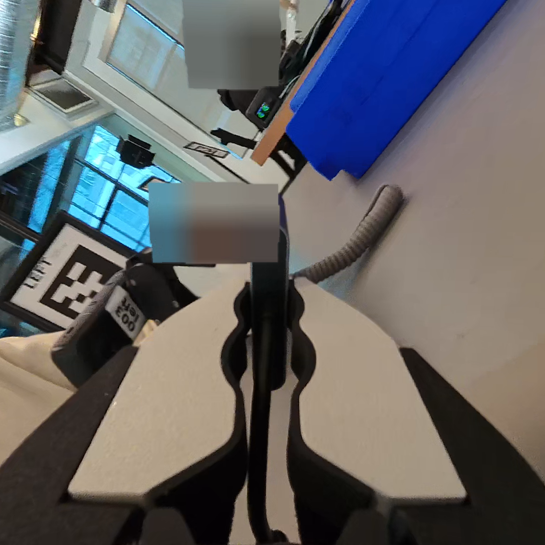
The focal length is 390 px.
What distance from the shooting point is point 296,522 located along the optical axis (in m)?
0.20

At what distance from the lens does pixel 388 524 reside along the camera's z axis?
5.8cm

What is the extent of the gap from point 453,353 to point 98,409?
6.38 inches

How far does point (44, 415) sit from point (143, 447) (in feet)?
1.51

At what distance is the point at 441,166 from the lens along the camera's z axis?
302 millimetres

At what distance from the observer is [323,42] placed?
0.80 m

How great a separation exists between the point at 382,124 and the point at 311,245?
150 mm

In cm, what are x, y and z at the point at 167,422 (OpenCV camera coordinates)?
(-2.0, 2.9, 7.2)

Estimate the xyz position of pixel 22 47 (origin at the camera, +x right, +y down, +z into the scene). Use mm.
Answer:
(-2024, -1789, 3343)

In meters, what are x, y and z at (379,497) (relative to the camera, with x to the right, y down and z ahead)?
(0.017, 0.037, 0.059)

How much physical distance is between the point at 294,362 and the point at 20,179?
518.0cm

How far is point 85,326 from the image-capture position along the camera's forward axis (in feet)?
0.87

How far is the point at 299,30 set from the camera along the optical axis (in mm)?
4521

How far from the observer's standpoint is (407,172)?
0.35 m

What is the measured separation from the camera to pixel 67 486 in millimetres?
60

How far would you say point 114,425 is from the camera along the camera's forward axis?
0.07m
